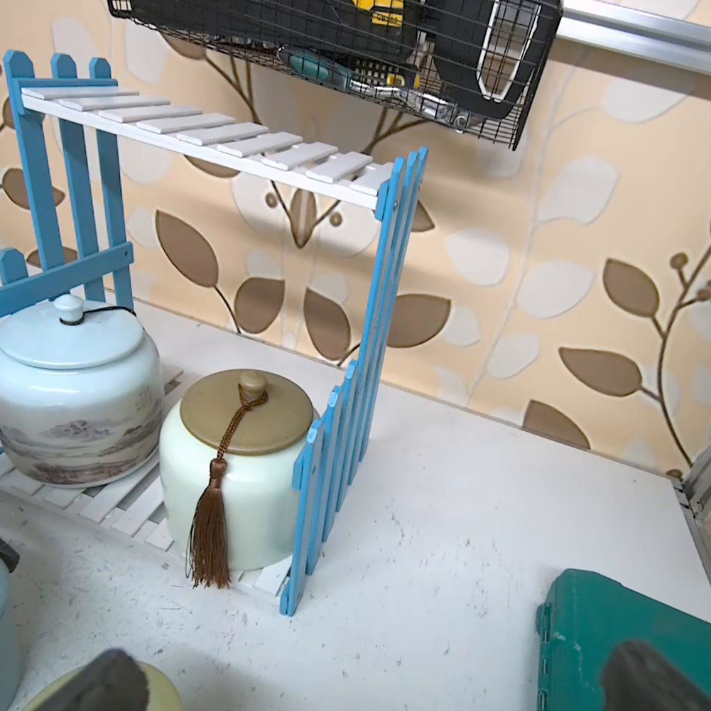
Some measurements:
Operator: If the gripper is at the image centre, which way, right or left, must it move in the image to get away from the lid knob located at (68, 303)?
Robot: right
Operator: Which half of the photo would you search to find the lid knob located at (68, 303), left or right?
Robot: left
